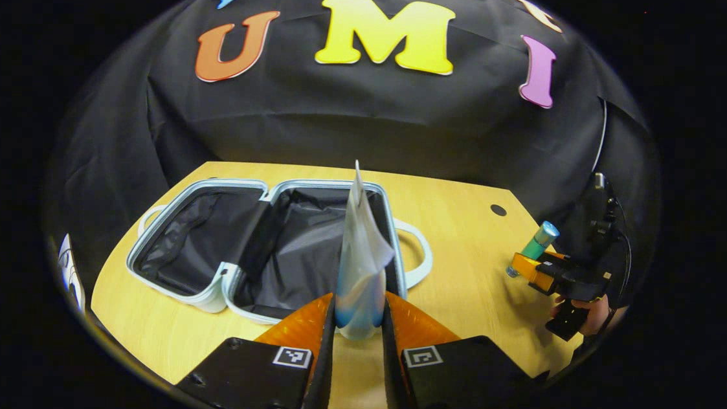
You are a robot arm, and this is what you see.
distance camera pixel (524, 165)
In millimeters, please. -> Roughly 512 millimeters from the viewpoint.
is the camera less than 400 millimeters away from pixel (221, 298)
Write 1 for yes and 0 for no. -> 1
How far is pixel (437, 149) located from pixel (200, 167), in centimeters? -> The distance is about 81.0 centimeters.
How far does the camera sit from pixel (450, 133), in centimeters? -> About 49.3 centimeters.
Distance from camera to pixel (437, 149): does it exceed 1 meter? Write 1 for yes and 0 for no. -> 0
